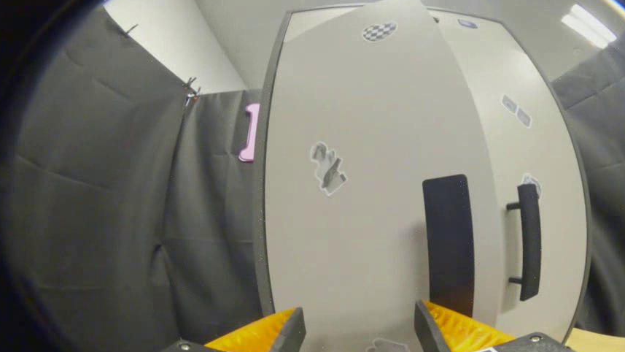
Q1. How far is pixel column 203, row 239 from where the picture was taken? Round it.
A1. Around 85 centimeters.

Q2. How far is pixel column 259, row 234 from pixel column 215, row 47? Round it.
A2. Estimated: 266 centimeters.

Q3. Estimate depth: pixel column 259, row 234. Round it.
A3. Approximately 30 centimeters.

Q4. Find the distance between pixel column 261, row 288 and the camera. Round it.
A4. It's roughly 28 centimeters from the lens.

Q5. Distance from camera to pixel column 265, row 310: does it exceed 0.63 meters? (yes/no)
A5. No.

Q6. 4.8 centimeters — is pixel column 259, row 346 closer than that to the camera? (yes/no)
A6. No.

